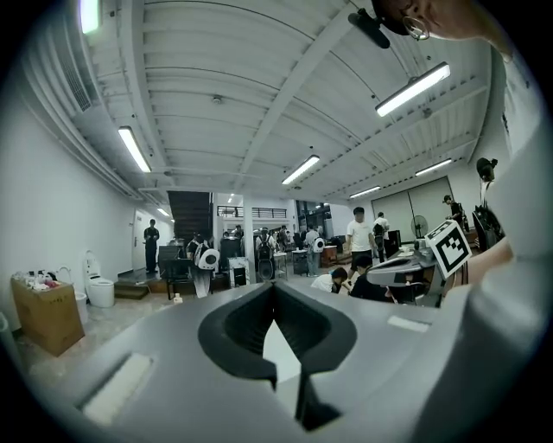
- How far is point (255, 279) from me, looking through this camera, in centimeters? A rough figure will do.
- approx. 303 cm
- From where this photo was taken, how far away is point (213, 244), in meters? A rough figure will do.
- approx. 3.10 m
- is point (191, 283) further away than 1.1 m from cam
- yep
